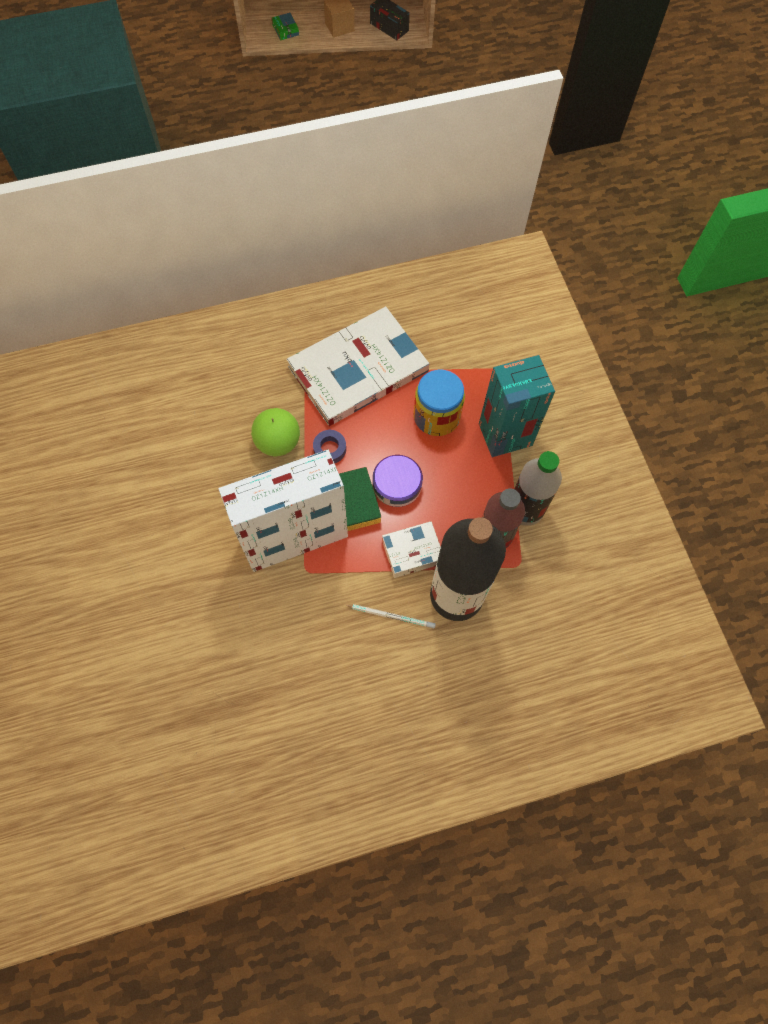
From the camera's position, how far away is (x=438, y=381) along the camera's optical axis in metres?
1.35

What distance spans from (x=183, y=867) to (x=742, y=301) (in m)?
2.22

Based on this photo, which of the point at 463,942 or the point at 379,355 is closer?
the point at 379,355

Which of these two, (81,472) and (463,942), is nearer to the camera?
(81,472)

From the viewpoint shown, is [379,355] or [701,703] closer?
[701,703]

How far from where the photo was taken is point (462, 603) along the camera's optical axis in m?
1.20

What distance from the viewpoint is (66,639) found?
4.196 feet

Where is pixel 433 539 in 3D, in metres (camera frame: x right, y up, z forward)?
(0.081, -0.045, 1.317)

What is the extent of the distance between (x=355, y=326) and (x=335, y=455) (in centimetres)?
25.9

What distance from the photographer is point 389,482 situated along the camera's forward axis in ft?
4.41

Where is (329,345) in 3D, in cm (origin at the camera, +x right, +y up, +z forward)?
(-9.8, 30.1, 145.3)

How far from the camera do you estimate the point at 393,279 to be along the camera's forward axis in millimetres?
1542

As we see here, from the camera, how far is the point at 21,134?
2.19 m

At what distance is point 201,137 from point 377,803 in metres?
2.31

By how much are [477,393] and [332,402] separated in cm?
26.3

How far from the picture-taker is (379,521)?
1.35 metres

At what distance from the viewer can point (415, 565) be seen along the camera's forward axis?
1.30 m

